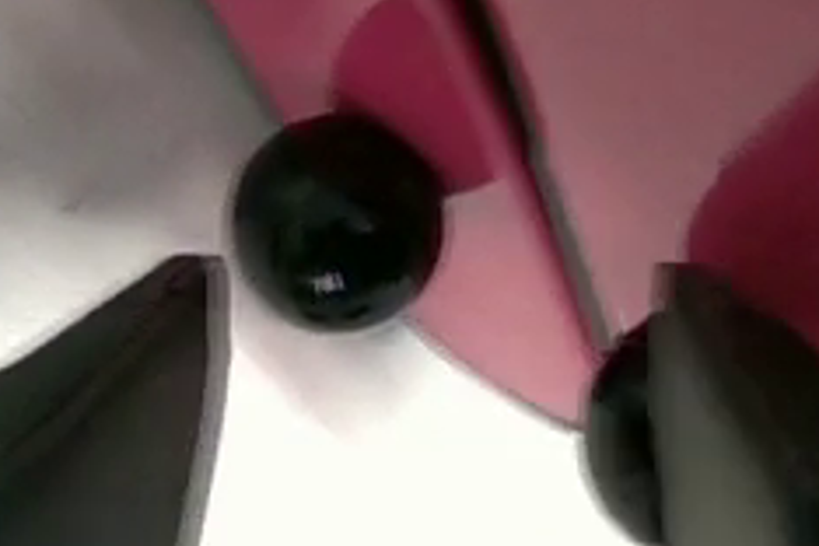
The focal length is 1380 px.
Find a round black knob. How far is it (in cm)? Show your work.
Location: (337, 232)
Edges: (337, 113), (337, 330)
Size in pixels = 330 - 113 = 217 px
Actual size ≈ 2.9 cm
Depth = focal length * actual size / size in pixels = 1380 * 2.9 / 217 = 18.4 cm
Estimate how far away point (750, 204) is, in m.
0.132
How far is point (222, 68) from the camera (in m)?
0.214
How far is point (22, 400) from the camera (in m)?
0.101
